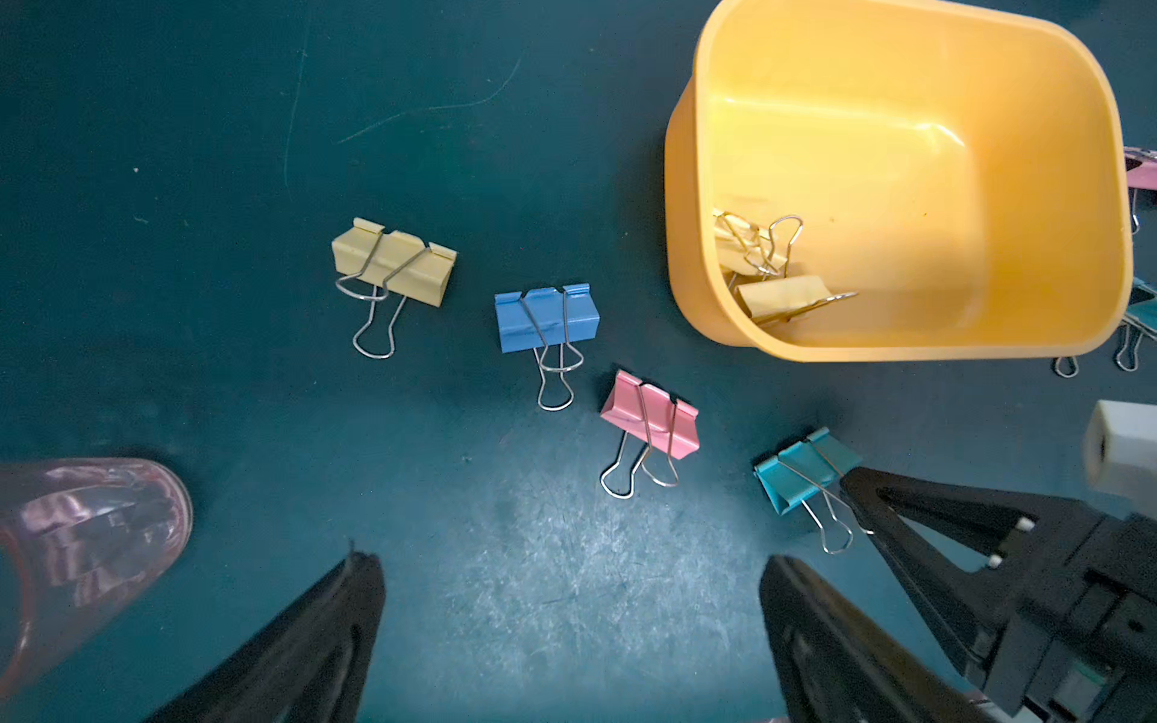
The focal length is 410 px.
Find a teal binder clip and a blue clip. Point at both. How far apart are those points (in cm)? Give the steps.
Teal binder clip: at (797, 475), depth ≈ 22.8 cm
Blue clip: at (520, 337), depth ≈ 20.5 cm
Difference across the image ≈ 16.9 cm
Depth difference = 22.8 − 20.5 = 2.3 cm
Total distance = √(difference across the image² + depth difference²) = √(16.9² + 2.3²) = 17.1 cm
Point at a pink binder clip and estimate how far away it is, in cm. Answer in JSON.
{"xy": [640, 408], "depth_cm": 21.3}
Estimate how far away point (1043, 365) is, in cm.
27.6
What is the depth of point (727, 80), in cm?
22.8
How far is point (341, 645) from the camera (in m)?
0.081
